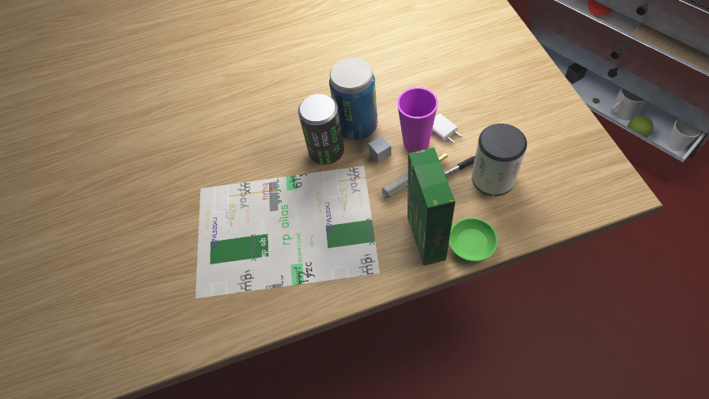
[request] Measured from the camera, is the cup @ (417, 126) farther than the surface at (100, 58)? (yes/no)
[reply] no
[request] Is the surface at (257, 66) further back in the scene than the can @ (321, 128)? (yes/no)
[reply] yes
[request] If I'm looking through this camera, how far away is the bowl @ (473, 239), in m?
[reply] Its depth is about 0.864 meters.
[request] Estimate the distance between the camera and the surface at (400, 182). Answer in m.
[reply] Its depth is about 0.911 meters.
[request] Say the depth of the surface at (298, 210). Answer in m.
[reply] Approximately 0.923 meters.
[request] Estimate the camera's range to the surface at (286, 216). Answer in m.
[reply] It's roughly 0.919 meters from the lens.
